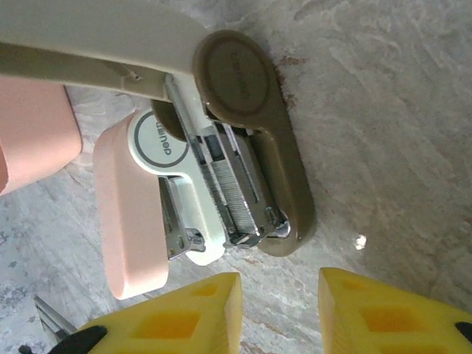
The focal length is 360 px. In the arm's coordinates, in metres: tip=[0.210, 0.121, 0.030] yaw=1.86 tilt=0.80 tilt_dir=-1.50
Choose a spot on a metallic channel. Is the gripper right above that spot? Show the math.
Metallic channel: at (231, 181)
Spot straight below the gripper: (324, 256)
Offset right in the picture ≈ -0.020 m
Offset up in the picture ≈ 0.025 m
Picture right, in the arm's axes = (cos(yaw), sin(yaw)) = (cos(1.86), sin(1.86)) = (-0.285, 0.958)
Picture up, in the arm's axes = (-sin(yaw), cos(yaw)) = (-0.958, -0.285)
Move = offset right × picture right + offset up × picture up = -0.020 × (-0.285, 0.958) + 0.025 × (-0.958, -0.285) = (-0.018, -0.026) m
Goal = tip + move = (0.210, 0.121) + (-0.018, -0.026) = (0.192, 0.095) m
Distance to move = √((-0.018)² + (-0.026)²) = 0.032 m
Lined up (within 0.02 m)? 0.032 ≥ 0.02, so no
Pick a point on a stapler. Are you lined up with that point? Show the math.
Stapler: at (211, 180)
Spot straight below the gripper: (324, 256)
Offset right in the picture ≈ -0.027 m
Offset up in the picture ≈ 0.024 m
Picture right, in the arm's axes = (cos(yaw), sin(yaw)) = (cos(1.86), sin(1.86)) = (-0.285, 0.958)
Picture up, in the arm's axes = (-sin(yaw), cos(yaw)) = (-0.958, -0.285)
Move = offset right × picture right + offset up × picture up = -0.027 × (-0.285, 0.958) + 0.024 × (-0.958, -0.285) = (-0.015, -0.033) m
Goal = tip + move = (0.210, 0.121) + (-0.015, -0.033) = (0.195, 0.088) m
Distance to move = √((-0.015)² + (-0.033)²) = 0.036 m
Lined up (within 0.02 m)? 0.036 ≥ 0.02, so no
